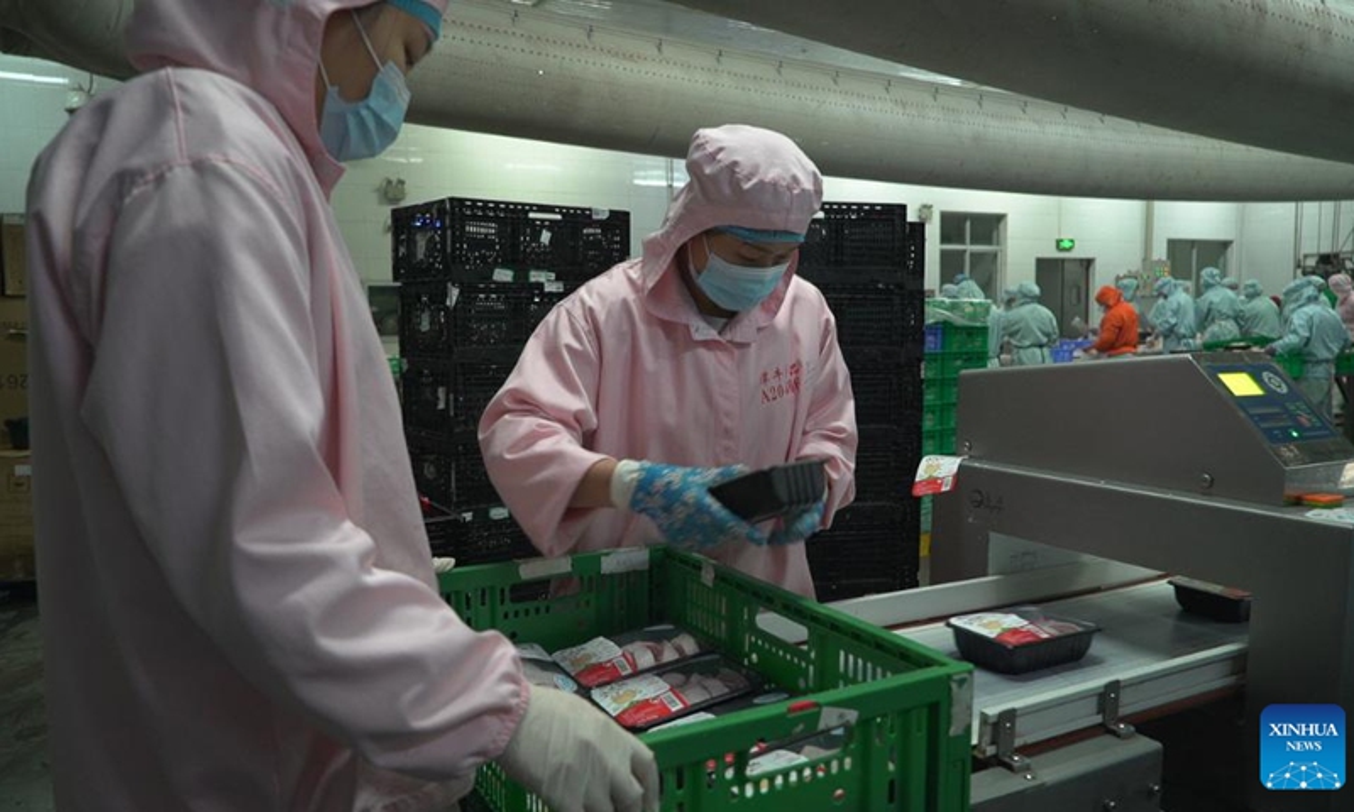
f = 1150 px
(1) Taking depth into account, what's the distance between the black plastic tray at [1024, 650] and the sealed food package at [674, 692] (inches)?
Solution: approximately 21 in
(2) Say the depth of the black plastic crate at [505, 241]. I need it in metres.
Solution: approximately 3.78 m
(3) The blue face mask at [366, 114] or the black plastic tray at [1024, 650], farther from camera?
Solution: the black plastic tray
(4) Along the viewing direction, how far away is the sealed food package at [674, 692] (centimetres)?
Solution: approximately 138 cm
